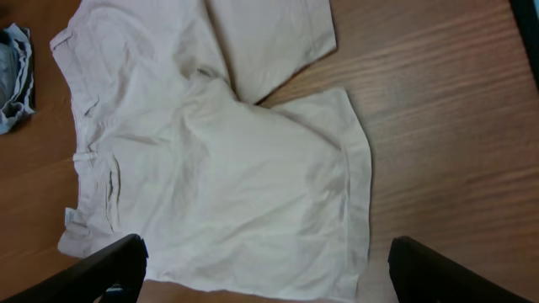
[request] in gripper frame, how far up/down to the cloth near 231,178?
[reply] 12.6 cm down
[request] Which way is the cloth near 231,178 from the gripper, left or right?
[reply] left
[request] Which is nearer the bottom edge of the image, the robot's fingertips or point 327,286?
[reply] point 327,286
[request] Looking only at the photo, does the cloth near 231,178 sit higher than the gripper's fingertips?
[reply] yes
